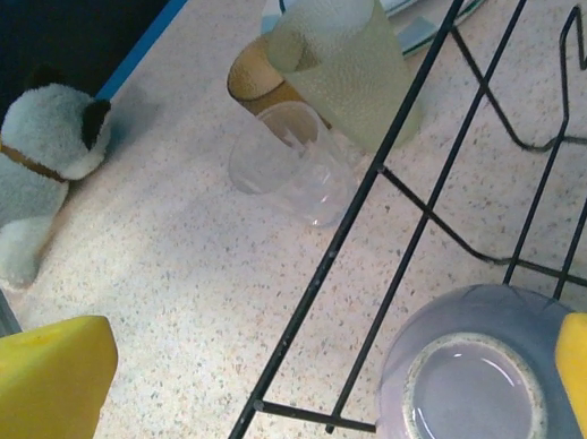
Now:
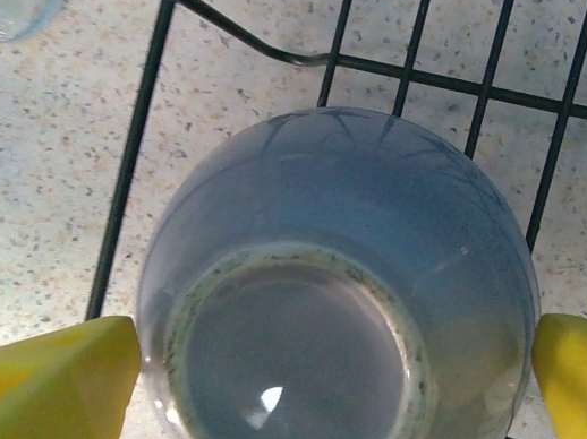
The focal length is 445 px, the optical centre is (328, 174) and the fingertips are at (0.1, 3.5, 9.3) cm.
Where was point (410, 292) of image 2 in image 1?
[537, 367]
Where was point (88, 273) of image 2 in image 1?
[328, 378]
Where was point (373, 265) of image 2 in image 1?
[519, 351]
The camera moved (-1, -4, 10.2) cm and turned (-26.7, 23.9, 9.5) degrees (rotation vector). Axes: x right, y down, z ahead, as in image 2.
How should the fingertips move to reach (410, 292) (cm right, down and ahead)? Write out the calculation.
In image 1: (537, 367)
Lens distortion: small
Without the rotation = (537, 367) rotated by (26.7, -23.9, -9.5) degrees = (337, 123)
Parallax in y = 123 - 292 = -169 px
Pixels from centre = 123 - 174 = -51 px
Depth = (focal length * move down - pixels from centre * move ahead) / parallax = (445 * (-4) - (-51) * 10.2) / (-169) = (-1780 - (-520.2)) / (-169) = -1259.8 / (-169) = 7.5 cm
Right of the camera = (x - centre x) * depth / focal length = (410 - 328) * 7.5 / 445 = 1.4 cm
Down from the camera = (y - centre y) * depth / focal length = (292 - 174) * 7.5 / 445 = 2.0 cm
Offset = (right, down, depth) - fingertips = (1.4, 2.0, 7.5) - (0.1, 3.5, 9.3) = (1.3, -1.5, -1.8) cm
Between the fingers? no
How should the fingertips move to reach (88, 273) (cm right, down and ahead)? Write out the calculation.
In image 1: (328, 378)
Lens distortion: small
Without the rotation = (328, 378) rotated by (26.7, -23.9, -9.5) degrees = (155, 176)
Parallax in y = 176 - 273 = -97 px
Pixels from centre = 176 - 174 = 2 px
Depth = (focal length * move down - pixels from centre * move ahead) / parallax = (445 * (-4) - 2 * 10.2) / (-97) = (-1780 - 20.4) / (-97) = -1800.4 / (-97) = 18.6 cm
Right of the camera = (x - centre x) * depth / focal length = (88 - 328) * 18.6 / 445 = -10.0 cm
Down from the camera = (y - centre y) * depth / focal length = (273 - 174) * 18.6 / 445 = 4.1 cm
Offset = (right, down, depth) - fingertips = (-10.0, 4.1, 18.6) - (0.1, 3.5, 9.3) = (-10.1, 0.6, 9.3) cm
Between the fingers? no
